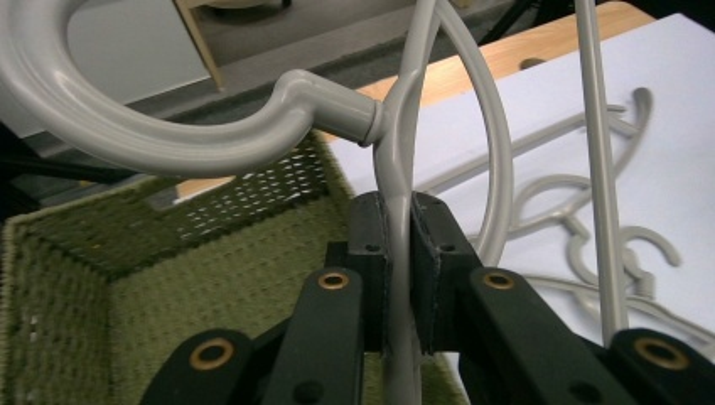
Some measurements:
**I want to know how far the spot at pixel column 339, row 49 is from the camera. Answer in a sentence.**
The spot at pixel column 339, row 49 has a depth from the camera of 1.55 meters.

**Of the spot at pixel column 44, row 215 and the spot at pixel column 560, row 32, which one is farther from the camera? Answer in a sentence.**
In terms of distance to the camera, between the spot at pixel column 560, row 32 and the spot at pixel column 44, row 215 the larger belongs to the spot at pixel column 560, row 32.

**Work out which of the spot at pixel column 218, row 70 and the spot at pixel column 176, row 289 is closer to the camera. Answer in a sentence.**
From the camera's viewpoint, the closer of the spot at pixel column 218, row 70 and the spot at pixel column 176, row 289 is the spot at pixel column 176, row 289.

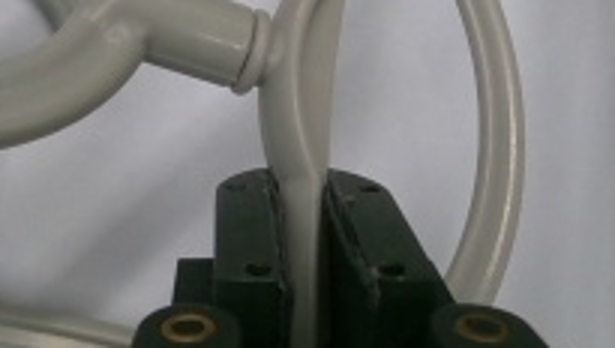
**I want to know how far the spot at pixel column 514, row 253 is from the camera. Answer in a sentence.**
The spot at pixel column 514, row 253 has a depth from the camera of 0.17 meters.

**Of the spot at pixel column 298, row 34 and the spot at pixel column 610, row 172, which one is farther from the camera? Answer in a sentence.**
In terms of distance to the camera, between the spot at pixel column 610, row 172 and the spot at pixel column 298, row 34 the larger belongs to the spot at pixel column 610, row 172.

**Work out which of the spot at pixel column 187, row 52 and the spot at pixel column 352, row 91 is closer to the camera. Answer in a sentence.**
From the camera's viewpoint, the closer of the spot at pixel column 187, row 52 and the spot at pixel column 352, row 91 is the spot at pixel column 187, row 52.

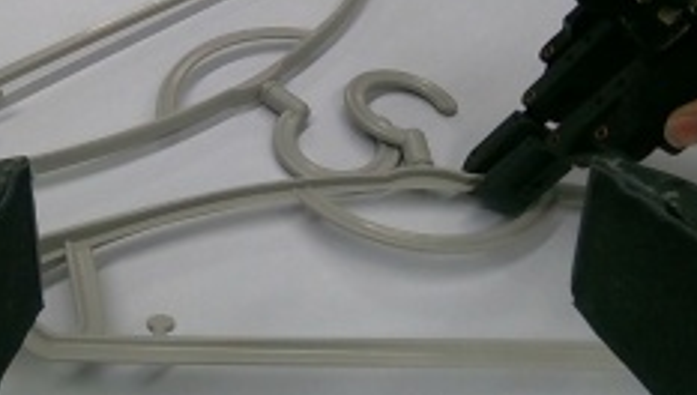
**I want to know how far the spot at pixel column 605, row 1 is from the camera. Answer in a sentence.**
The spot at pixel column 605, row 1 has a depth from the camera of 0.25 meters.

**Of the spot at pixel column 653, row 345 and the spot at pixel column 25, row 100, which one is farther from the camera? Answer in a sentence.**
In terms of distance to the camera, between the spot at pixel column 25, row 100 and the spot at pixel column 653, row 345 the larger belongs to the spot at pixel column 25, row 100.

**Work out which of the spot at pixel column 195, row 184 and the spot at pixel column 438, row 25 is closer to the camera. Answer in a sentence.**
From the camera's viewpoint, the closer of the spot at pixel column 195, row 184 and the spot at pixel column 438, row 25 is the spot at pixel column 195, row 184.

